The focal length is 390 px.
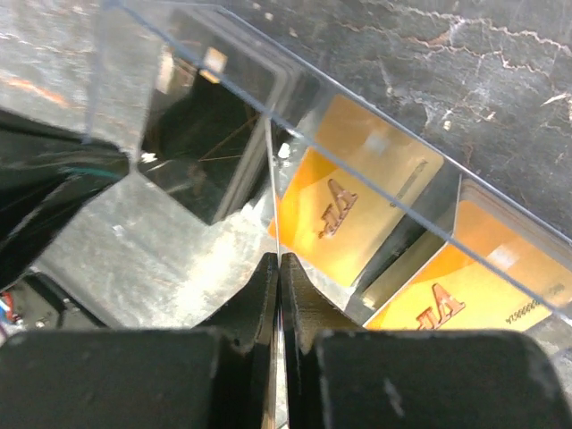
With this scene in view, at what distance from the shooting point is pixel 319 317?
0.274 ft

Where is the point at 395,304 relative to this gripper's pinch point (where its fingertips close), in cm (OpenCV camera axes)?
(5.1, 2.3, 2.5)

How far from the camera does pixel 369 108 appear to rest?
162mm

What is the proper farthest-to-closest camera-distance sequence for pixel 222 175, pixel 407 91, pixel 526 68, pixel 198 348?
1. pixel 222 175
2. pixel 407 91
3. pixel 526 68
4. pixel 198 348

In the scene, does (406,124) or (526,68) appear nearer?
(526,68)

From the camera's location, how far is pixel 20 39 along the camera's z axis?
0.246m

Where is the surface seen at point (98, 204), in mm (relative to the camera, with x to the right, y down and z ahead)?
(-139, -8, 284)

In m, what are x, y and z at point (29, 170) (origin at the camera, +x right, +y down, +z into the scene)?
(-0.090, -0.015, 0.134)

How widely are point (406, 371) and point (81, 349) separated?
0.090ft

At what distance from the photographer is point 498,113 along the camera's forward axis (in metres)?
0.147

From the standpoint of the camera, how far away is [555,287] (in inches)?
5.74

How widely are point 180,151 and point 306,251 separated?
0.083 meters

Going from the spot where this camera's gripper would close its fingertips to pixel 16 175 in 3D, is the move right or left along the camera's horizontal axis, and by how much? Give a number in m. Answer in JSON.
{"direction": "left", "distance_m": 0.091}

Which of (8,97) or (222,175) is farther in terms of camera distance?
(8,97)

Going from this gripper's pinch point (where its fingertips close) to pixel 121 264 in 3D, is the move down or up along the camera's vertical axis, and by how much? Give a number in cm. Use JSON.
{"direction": "down", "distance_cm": 2.2}

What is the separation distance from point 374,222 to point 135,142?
0.155 m

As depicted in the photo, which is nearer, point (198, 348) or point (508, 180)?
point (198, 348)

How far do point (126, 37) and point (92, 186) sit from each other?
91mm

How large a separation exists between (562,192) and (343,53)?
0.337 feet

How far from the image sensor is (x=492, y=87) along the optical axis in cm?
14.4

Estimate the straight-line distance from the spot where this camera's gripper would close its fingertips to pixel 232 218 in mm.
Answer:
88

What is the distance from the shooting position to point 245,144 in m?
0.166

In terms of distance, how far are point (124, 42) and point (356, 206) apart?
0.154m

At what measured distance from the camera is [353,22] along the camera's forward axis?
0.156 metres

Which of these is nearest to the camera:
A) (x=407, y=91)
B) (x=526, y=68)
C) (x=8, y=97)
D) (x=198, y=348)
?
(x=198, y=348)

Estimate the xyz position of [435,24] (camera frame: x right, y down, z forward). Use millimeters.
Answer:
(56, -71, 143)

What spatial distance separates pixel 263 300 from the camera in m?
0.094
